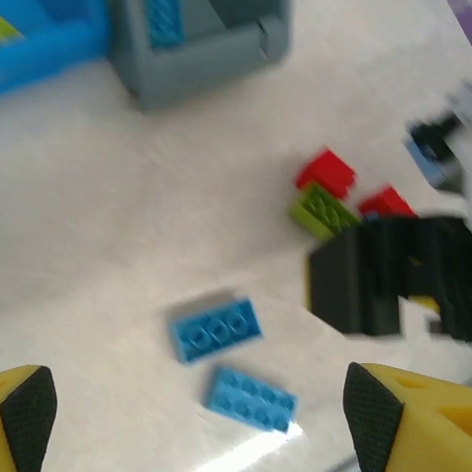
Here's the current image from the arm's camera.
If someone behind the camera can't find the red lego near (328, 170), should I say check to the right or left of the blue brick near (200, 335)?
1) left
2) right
2) right
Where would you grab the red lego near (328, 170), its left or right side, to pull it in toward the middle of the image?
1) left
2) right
1) left
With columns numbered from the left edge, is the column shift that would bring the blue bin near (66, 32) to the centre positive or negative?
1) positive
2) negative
1) positive
